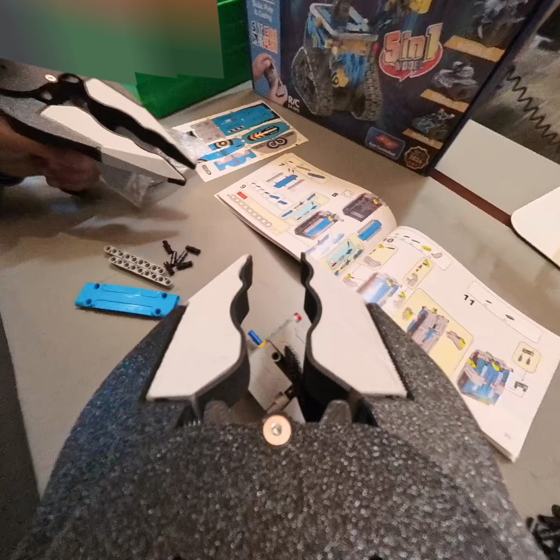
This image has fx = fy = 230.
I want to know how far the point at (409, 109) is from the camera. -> 0.275 metres
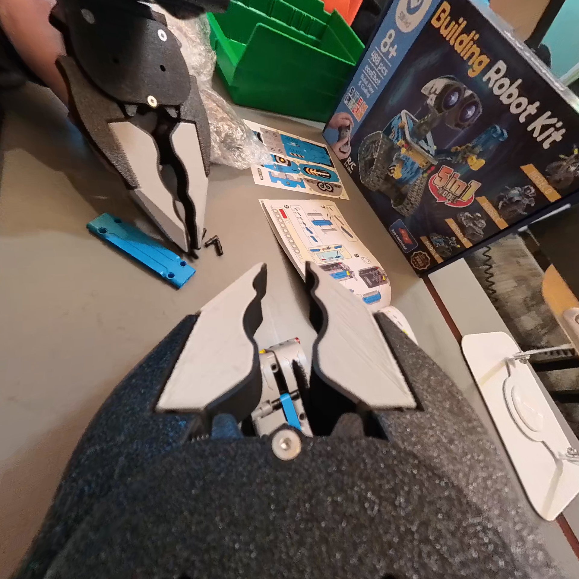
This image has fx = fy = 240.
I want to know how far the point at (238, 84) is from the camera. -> 0.346 metres
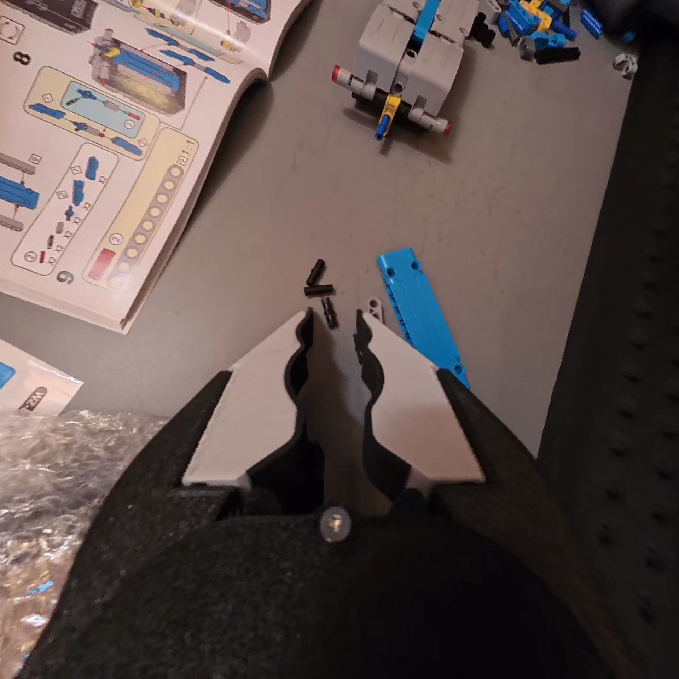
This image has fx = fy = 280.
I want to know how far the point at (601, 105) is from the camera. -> 0.242 metres
